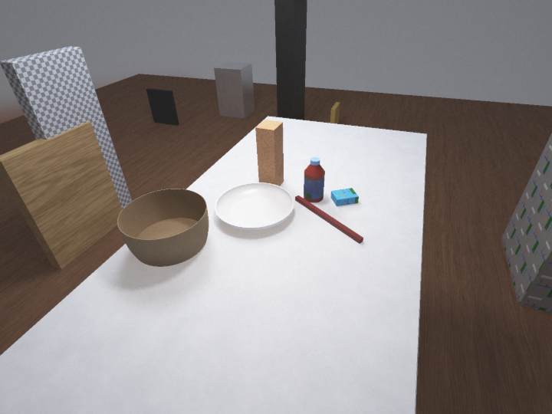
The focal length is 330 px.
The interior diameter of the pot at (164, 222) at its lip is 22.3 cm.
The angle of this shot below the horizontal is 35°.
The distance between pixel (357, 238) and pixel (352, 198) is 18.1 cm.
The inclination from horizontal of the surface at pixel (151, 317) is 0°.
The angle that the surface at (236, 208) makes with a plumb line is 90°.
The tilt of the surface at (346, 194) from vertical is 89°.
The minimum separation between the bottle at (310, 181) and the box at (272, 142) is 9.6 cm.
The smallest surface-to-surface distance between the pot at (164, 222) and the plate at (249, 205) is 3.4 cm.
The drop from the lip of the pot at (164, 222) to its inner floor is 9.6 cm.
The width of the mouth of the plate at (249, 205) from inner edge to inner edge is 23.2 cm.
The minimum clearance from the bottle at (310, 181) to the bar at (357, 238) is 1.1 cm.
